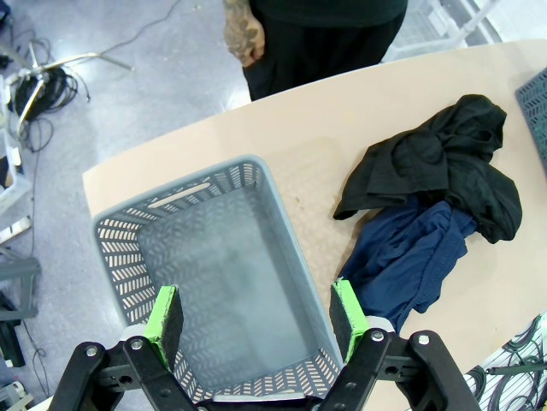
**Question:** Give me the depth of the spot at 247,137.
**Answer:** About 46.6 cm

**Question:** Measure the straight-line distance from the spot at 197,194 to the spot at 351,137.
**Answer:** About 25.4 cm

**Question:** Which has the larger depth value, the spot at 44,171 or the spot at 197,194?
**Answer:** The spot at 44,171

**Question:** Distance of the spot at 28,118 from the lens?
**Answer:** About 131.5 cm

**Question:** What is the distance between the spot at 364,329 and the spot at 247,137, measured point to point?
**Answer:** About 40.0 cm

**Question:** Could you figure out which of the spot at 238,120 and the spot at 364,329 is farther away?
**Answer:** The spot at 238,120

